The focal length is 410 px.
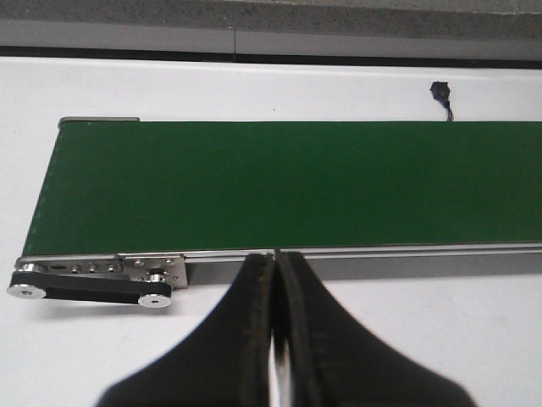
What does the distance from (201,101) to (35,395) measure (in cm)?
36.3

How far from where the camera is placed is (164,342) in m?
0.367

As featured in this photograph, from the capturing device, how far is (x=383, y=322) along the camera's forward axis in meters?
0.393

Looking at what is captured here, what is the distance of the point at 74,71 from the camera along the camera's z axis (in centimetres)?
55.9

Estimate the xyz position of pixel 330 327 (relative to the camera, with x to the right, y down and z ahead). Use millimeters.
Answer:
(11, 26, 75)

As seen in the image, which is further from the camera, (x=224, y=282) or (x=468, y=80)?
(x=468, y=80)

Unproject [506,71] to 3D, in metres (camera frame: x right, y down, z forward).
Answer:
(0.352, -0.169, 0.629)

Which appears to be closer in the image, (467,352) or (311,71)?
(467,352)

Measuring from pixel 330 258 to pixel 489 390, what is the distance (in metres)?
0.178

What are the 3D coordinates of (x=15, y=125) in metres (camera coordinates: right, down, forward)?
(-0.304, -0.069, 0.497)

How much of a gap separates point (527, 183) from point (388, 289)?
171 mm

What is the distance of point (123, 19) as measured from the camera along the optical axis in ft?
1.747

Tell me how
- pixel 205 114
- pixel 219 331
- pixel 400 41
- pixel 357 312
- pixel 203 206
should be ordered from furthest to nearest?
pixel 400 41 > pixel 205 114 > pixel 357 312 > pixel 203 206 > pixel 219 331

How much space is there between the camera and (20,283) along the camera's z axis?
316mm

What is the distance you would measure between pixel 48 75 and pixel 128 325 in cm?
36.3

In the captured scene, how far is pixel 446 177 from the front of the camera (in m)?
0.408

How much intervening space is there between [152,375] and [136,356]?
336mm

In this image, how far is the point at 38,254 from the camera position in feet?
1.089

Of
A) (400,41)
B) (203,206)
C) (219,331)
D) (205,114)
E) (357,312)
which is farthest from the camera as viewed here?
(400,41)

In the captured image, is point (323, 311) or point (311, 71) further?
point (311, 71)

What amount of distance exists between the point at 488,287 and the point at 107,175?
0.386 m

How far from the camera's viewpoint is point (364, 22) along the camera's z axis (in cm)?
54.2

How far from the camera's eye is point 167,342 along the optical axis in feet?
1.205
